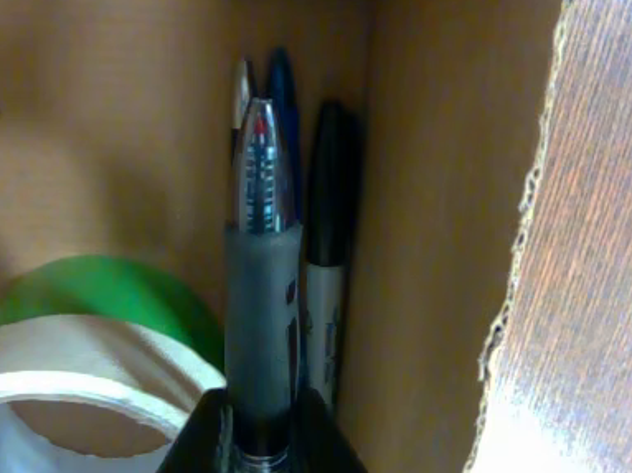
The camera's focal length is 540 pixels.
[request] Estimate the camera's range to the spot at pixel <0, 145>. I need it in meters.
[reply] 0.154 meters.
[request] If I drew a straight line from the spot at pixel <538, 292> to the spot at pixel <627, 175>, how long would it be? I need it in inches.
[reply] 1.9 inches.
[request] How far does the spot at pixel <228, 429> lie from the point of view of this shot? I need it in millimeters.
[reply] 79 millimeters.
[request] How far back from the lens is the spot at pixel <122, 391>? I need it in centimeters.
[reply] 11.2 centimeters.
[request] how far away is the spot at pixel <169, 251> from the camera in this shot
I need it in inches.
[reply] 6.7 inches.
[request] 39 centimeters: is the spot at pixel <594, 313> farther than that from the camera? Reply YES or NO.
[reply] NO.
